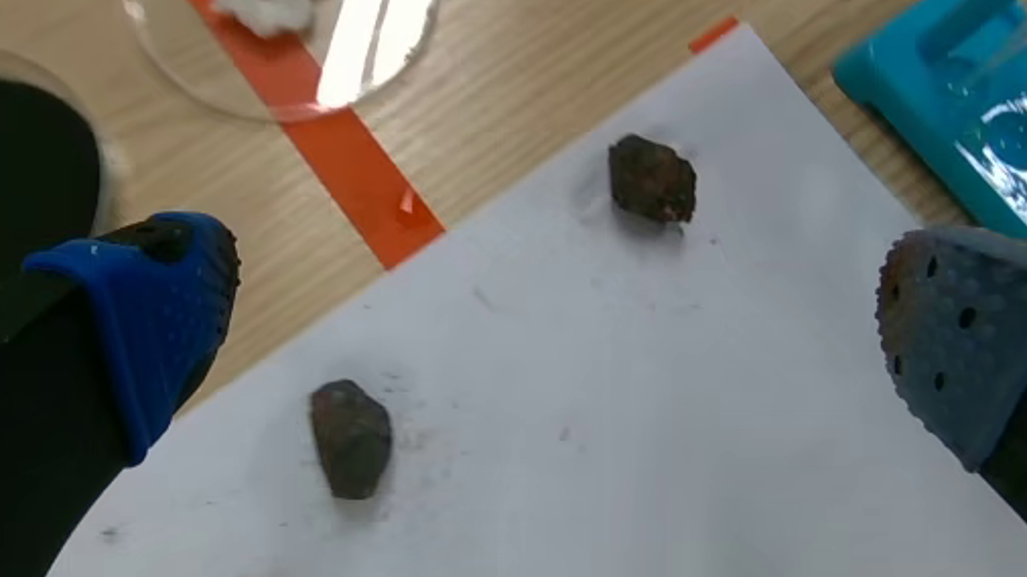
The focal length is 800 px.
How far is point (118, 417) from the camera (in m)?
0.10
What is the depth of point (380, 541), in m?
0.20
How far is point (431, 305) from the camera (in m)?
0.22
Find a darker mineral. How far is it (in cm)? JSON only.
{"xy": [350, 423], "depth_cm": 19.0}
